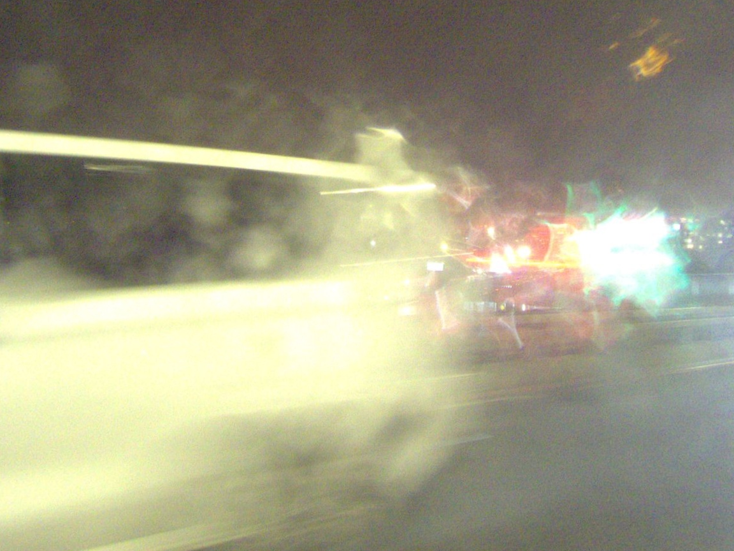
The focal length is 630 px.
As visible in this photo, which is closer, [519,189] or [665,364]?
[519,189]

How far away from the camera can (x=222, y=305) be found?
262 cm

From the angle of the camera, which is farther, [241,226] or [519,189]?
[519,189]

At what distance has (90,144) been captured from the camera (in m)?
2.44

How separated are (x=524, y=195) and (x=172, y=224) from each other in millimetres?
1913

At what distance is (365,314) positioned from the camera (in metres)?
3.07

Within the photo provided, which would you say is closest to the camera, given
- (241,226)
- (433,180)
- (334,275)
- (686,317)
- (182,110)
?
(182,110)

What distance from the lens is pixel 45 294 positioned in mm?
2257

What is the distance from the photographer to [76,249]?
2.27 m

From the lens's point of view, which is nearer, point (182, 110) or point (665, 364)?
point (182, 110)

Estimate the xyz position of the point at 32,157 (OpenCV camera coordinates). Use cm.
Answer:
(-129, -44, 232)

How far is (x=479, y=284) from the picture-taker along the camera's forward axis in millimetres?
3584

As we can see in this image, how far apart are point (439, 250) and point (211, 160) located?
1373 mm

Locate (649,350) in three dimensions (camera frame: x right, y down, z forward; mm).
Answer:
(4283, 1084, 9991)

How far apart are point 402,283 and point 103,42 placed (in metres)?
1.76

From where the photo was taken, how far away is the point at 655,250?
3039cm

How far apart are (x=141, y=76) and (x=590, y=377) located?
23.1 feet

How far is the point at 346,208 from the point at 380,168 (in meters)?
0.38

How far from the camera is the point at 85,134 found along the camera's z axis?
243cm

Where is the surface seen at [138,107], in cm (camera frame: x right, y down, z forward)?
(-92, -65, 244)

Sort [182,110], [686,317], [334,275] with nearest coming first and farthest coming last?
[182,110]
[334,275]
[686,317]

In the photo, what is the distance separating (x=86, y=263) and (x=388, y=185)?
1593 millimetres

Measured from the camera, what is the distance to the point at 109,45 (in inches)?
91.7
